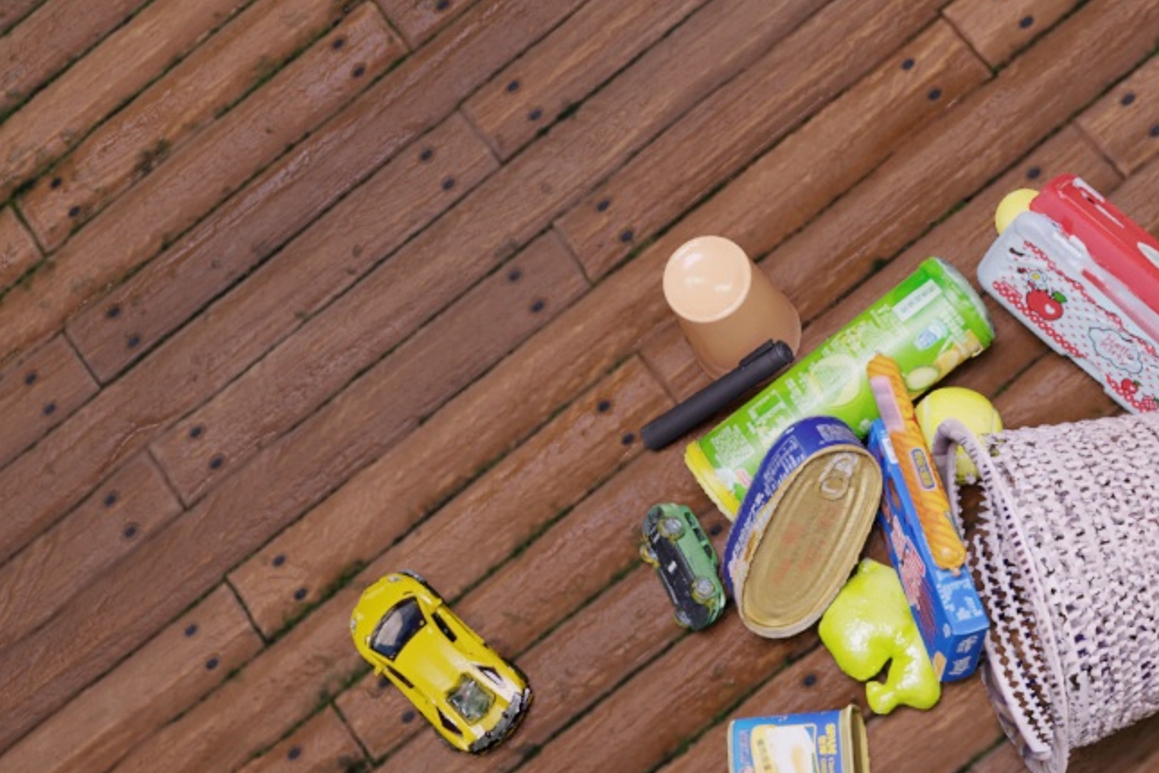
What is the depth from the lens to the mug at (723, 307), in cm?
111.5
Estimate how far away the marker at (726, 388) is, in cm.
112.8
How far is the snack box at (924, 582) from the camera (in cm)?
106.5
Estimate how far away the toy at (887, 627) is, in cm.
109.8
